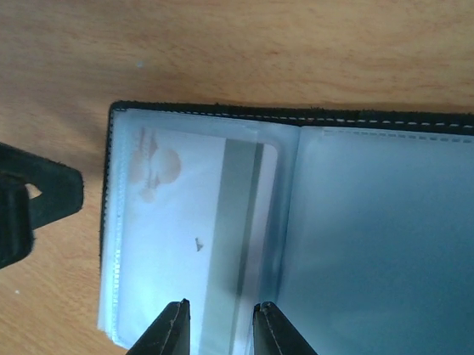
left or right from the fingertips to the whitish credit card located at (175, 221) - left
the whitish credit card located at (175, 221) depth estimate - 12 cm
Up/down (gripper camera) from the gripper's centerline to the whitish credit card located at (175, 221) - up
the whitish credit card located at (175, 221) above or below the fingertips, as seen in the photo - above
